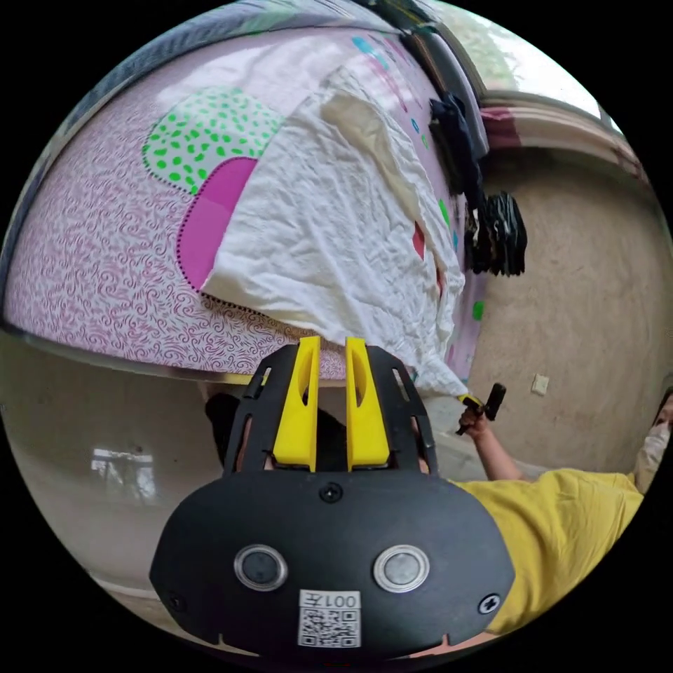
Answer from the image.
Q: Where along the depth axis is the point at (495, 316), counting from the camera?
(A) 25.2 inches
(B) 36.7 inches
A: (B)
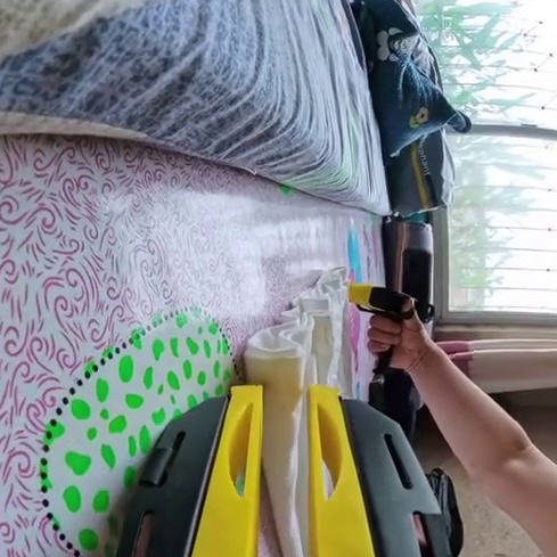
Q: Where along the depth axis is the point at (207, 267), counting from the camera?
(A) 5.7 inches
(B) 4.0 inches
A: (A)
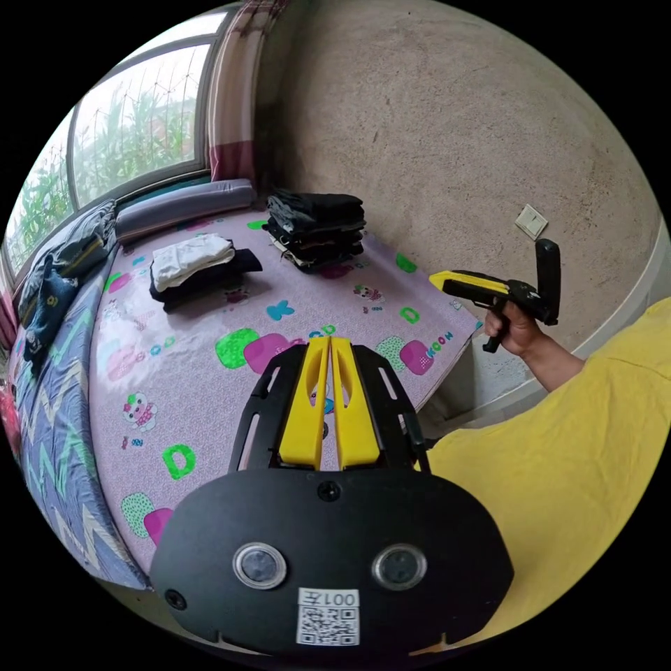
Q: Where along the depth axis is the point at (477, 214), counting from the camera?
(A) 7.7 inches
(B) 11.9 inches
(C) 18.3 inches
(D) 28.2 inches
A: (C)
